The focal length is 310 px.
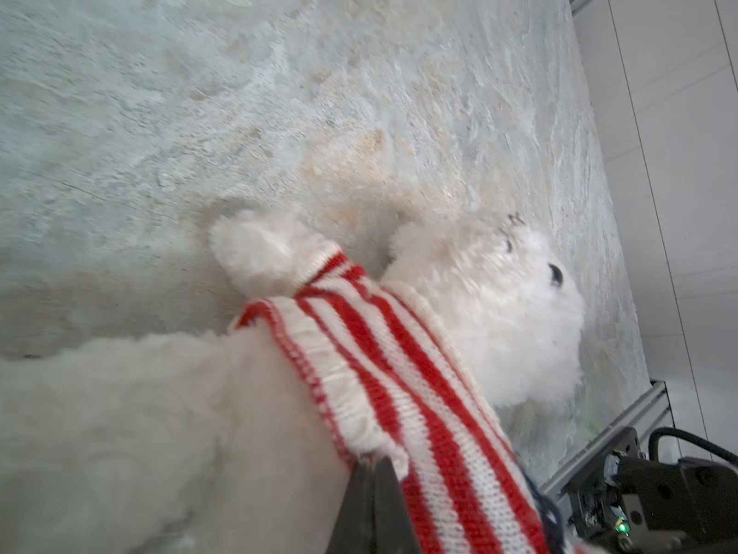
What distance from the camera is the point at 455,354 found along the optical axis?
0.404 feet

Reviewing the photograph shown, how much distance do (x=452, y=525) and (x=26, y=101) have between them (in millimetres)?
232

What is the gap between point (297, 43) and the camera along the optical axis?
235mm

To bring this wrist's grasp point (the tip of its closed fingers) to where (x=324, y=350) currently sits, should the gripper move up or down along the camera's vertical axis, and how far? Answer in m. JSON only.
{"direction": "up", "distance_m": 0.033}

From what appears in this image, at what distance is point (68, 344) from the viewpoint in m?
0.132

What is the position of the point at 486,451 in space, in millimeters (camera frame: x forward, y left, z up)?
(98, -39, -54)

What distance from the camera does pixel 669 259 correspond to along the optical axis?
563 millimetres

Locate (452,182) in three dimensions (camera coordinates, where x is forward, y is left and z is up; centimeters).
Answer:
(31.0, -8.3, 8.6)

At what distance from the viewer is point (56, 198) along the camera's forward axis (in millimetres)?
141

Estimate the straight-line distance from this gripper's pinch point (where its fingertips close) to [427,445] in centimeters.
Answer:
2.0

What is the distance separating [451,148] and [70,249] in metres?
0.301

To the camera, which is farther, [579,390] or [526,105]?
[526,105]

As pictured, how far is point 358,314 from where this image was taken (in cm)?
12.9

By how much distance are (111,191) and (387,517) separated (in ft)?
0.587

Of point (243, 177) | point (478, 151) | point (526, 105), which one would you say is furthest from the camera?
point (526, 105)

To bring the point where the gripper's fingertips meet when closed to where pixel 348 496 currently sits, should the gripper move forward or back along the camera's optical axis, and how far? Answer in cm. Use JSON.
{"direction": "back", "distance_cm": 1.9}

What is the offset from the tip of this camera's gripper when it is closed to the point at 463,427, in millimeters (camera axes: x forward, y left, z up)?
(11, -32, 9)

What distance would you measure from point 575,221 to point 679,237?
0.261m

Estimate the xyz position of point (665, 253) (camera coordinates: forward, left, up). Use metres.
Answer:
(0.570, -0.549, 0.039)

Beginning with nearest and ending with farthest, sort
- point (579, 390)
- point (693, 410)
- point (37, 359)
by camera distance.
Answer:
point (37, 359), point (579, 390), point (693, 410)

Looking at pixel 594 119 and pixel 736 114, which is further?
pixel 594 119

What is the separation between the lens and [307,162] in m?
0.219

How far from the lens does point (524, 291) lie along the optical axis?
0.164m

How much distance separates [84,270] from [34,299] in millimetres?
20

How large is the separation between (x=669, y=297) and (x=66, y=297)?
809 mm

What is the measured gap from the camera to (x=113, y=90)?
16.3 cm
